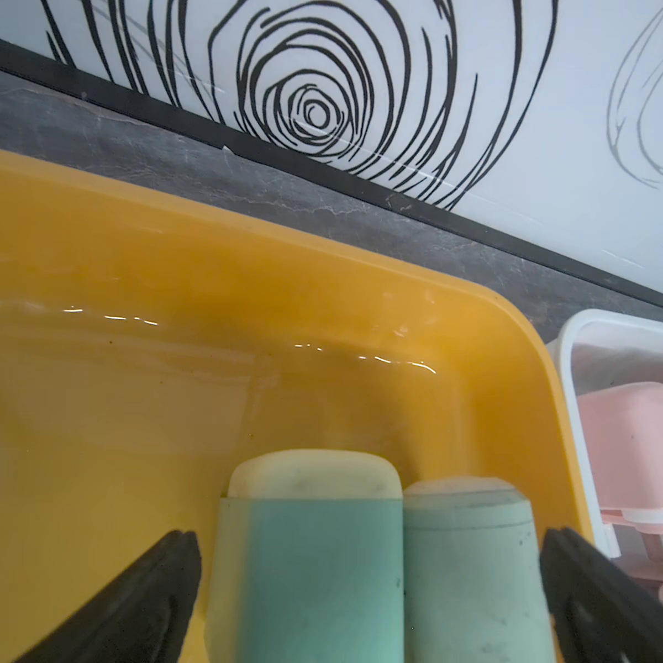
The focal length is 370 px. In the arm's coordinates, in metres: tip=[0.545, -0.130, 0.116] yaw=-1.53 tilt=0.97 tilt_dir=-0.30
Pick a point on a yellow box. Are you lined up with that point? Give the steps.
Yellow box: pixel (96, 337)
Going straight down, the gripper lands at: (337, 539)
Offset right in the picture ~ -0.092 m
Offset up in the picture ~ 0.077 m
Picture right, in the arm's axes = (cos(yaw), sin(yaw)) = (cos(-1.53), sin(-1.53)) = (0.041, -0.999)
Picture up, in the arm's axes = (-sin(yaw), cos(yaw)) = (0.999, 0.041)
Move = offset right * picture right + offset up * picture up = -0.092 * (0.041, -0.999) + 0.077 * (0.999, 0.041) = (0.073, 0.095) m
Goal = tip + move = (0.545, -0.130) + (0.073, 0.095) = (0.618, -0.035) m
Length of the move = sqrt(0.073**2 + 0.095**2) = 0.120 m
Lined up (within 0.02 m)? 0.120 >= 0.02, so no
